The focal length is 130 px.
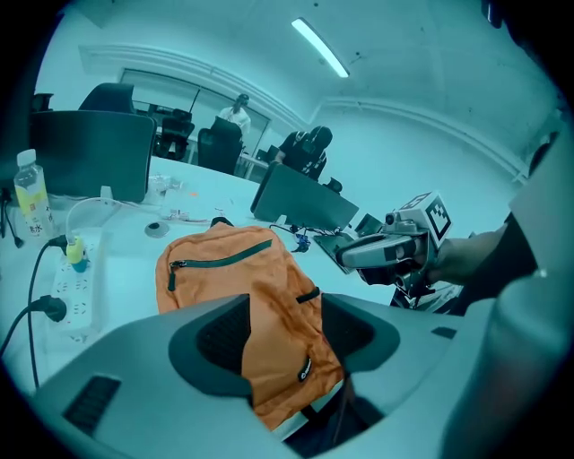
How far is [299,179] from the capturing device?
0.527m

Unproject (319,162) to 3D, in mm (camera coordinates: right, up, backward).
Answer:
(298, 611, -1137)

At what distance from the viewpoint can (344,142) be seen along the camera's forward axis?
2.240 meters

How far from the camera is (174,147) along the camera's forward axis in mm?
1592

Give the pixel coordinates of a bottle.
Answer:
(30, 193)

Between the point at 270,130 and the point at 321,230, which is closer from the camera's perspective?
the point at 321,230

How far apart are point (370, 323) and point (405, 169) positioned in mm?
2499

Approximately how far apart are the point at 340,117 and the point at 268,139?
1759 millimetres

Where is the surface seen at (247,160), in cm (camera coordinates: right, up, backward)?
(-82.9, 146.2, -258.5)

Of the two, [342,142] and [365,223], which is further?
[342,142]

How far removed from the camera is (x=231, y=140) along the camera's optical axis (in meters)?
1.147

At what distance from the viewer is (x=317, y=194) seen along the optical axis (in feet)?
2.078

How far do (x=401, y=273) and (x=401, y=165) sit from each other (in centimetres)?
236.6

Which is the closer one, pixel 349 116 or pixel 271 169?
pixel 271 169

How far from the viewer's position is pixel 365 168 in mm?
1987

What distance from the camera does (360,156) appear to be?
2.038m

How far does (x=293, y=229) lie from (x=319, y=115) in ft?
11.401

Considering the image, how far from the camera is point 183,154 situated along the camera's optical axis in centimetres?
183.4
